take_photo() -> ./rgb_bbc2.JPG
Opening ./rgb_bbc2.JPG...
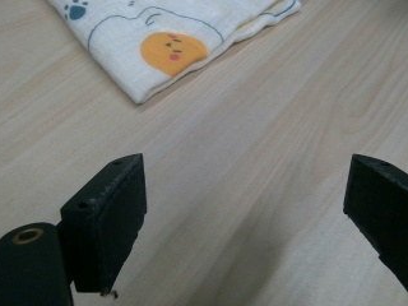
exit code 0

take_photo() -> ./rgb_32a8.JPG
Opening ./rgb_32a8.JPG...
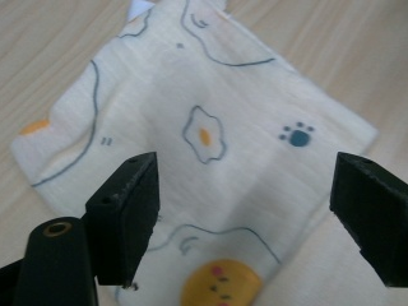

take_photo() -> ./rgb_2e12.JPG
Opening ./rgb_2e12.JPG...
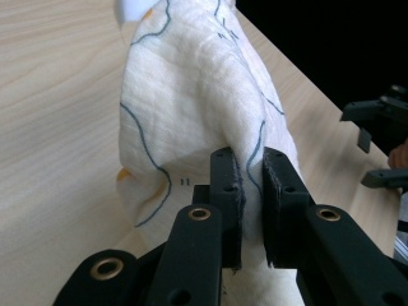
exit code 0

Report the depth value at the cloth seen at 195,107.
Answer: About 10 centimetres.
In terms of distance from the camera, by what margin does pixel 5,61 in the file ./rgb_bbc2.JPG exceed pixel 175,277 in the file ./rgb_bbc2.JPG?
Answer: Approximately 4 centimetres.
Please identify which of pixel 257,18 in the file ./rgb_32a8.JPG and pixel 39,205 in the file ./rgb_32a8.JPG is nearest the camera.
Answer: Closer: pixel 39,205 in the file ./rgb_32a8.JPG
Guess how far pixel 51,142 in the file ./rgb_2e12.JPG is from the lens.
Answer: Its depth is about 20 centimetres.
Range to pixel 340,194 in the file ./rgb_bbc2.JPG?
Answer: About 14 centimetres from the camera.
